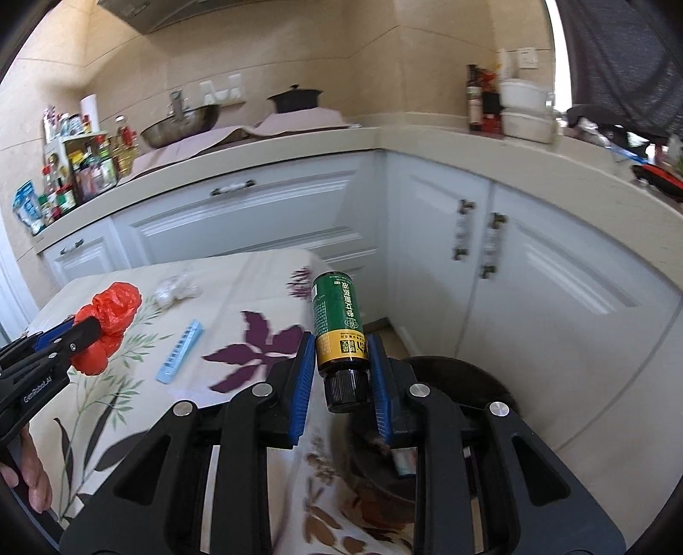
Which is further off, the surface at (403, 481) or the surface at (302, 496)?
Answer:
The surface at (403, 481)
What is the depth value of the surface at (486, 258)? A rough figure will do.
Answer:
0.38m
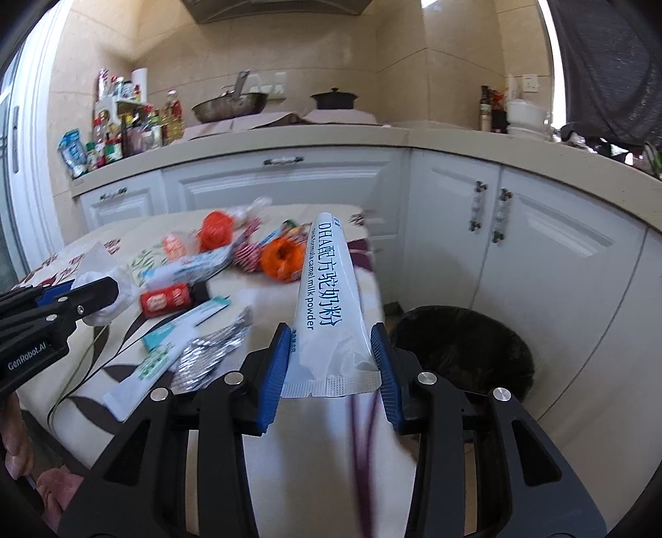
Which is further off, the surface at (195, 269) or the surface at (120, 337)?
Answer:
The surface at (195, 269)
What is the depth value of the surface at (195, 372)? A rough figure will do.
Answer:
0.13m
